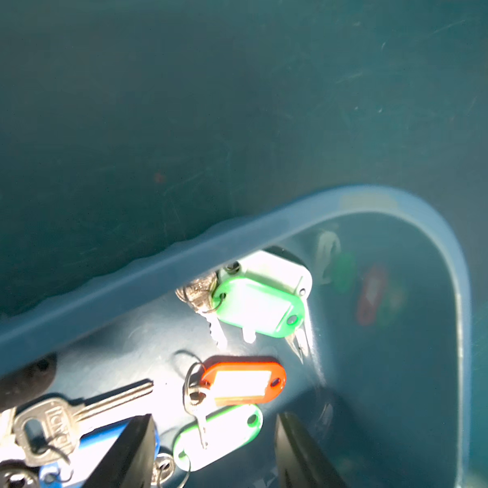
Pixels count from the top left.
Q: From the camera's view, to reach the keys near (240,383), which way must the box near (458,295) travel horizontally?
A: left
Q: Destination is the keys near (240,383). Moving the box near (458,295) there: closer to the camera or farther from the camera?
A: farther
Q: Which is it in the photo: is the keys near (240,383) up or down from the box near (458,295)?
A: down
